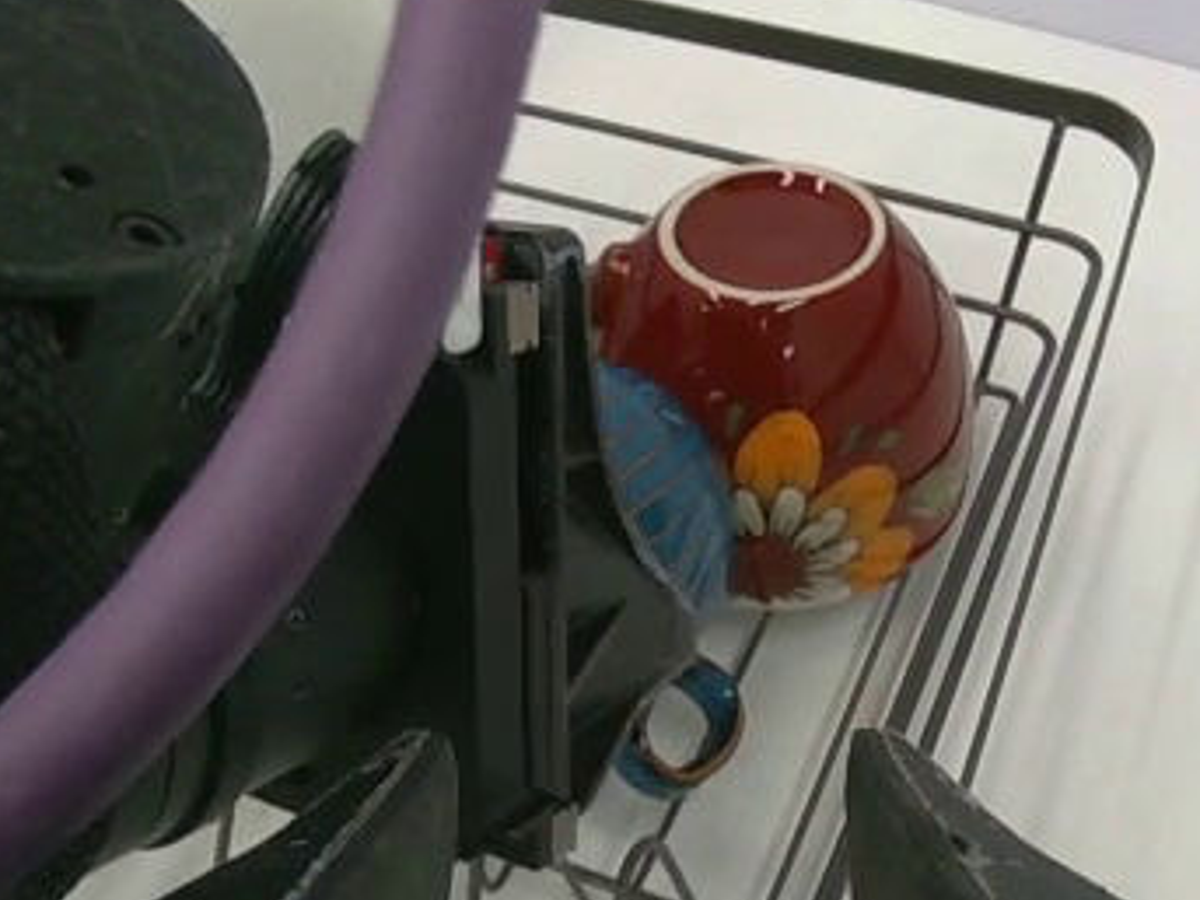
[request] What is the true length of the red cup at pixel (778, 299), not its size in pixels? Answer in mm. No need to be exact. Don't use digits.
[reply] one hundred eleven millimetres
[request] At what distance from the camera does the red cup at pixel (778, 299) appear? Answer in mm. No need to be exact. Don't use digits.
[reply] three hundred eighteen millimetres
